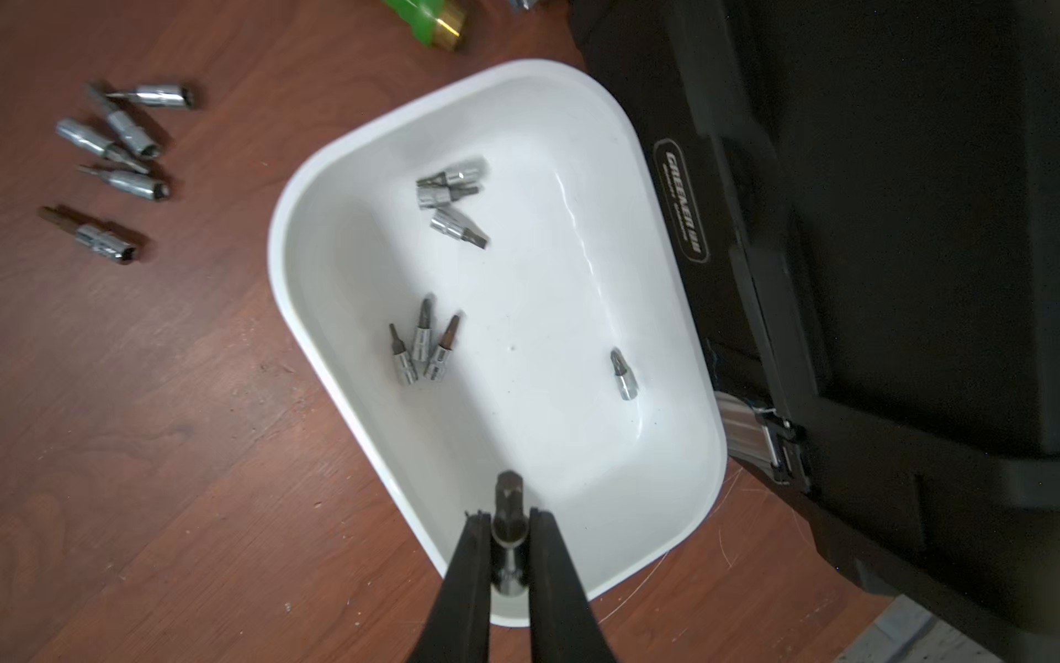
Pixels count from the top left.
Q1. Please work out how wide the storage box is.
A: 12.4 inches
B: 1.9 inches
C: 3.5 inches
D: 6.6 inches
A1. D

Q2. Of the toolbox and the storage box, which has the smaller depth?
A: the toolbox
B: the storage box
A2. A

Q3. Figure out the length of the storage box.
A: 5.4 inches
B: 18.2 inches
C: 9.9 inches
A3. C

